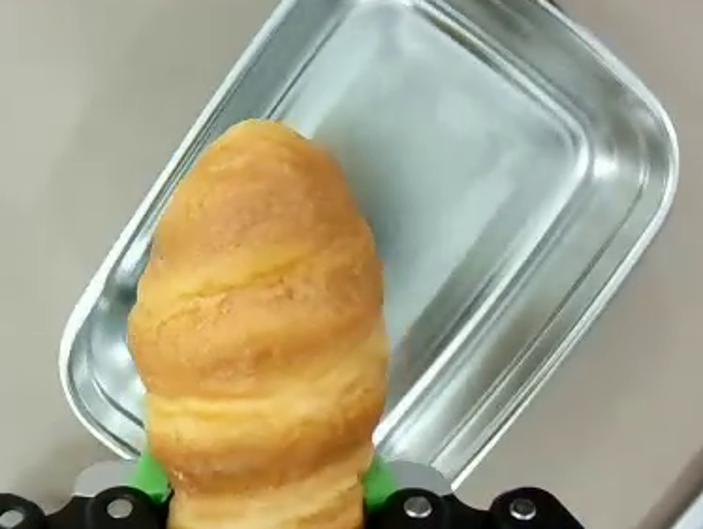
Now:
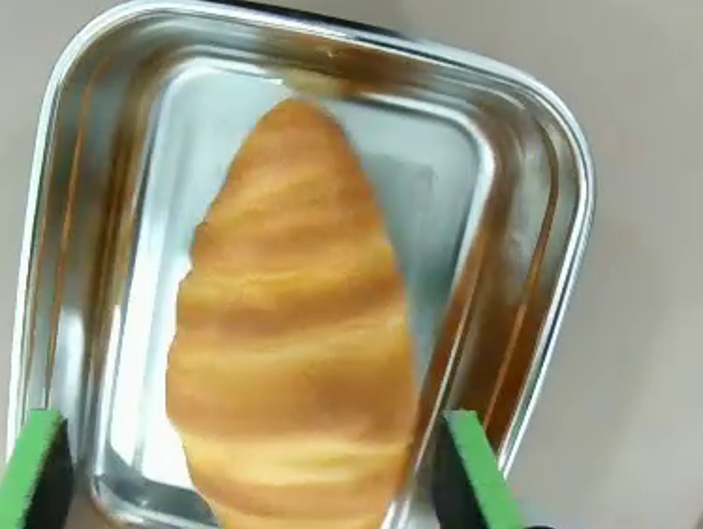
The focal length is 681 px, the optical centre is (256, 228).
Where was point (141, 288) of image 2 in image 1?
hidden
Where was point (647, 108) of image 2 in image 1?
[696, 189]
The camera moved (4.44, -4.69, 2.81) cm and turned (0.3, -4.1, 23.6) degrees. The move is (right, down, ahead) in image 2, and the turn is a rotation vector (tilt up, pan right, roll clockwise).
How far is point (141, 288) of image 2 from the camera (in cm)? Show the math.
Match in image 1: hidden, so can't triangulate
Estimated depth ≈ 21.2 cm
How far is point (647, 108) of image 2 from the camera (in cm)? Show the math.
Match in image 1: (696, 189)
Lens distortion: too large to triangulate
Estimated depth ≈ 18.6 cm
